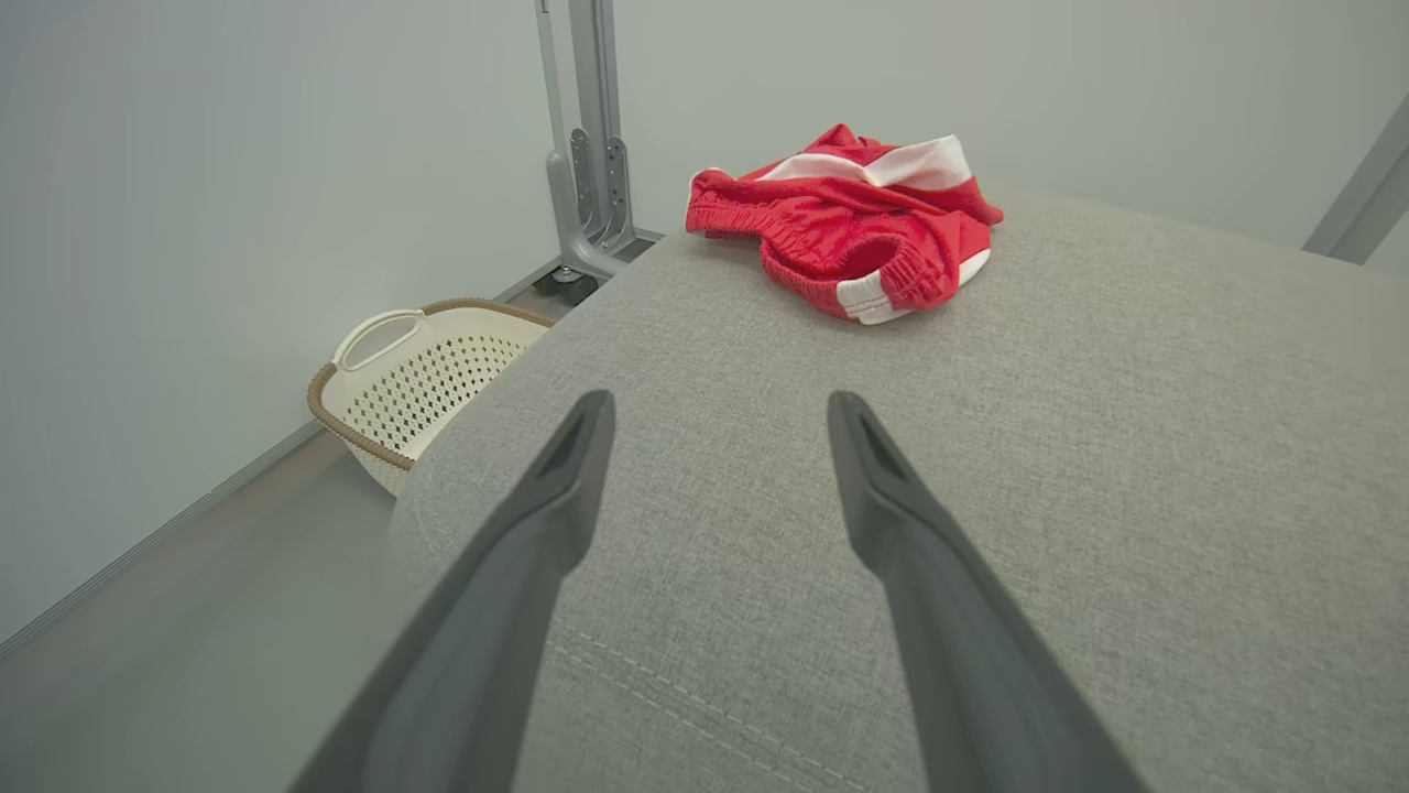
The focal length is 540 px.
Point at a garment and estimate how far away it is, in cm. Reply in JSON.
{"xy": [867, 216], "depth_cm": 34.2}
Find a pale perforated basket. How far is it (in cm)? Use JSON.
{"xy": [389, 398], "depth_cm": 62.6}
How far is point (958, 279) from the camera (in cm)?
28.4
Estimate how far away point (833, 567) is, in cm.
18.6
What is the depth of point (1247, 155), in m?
0.580
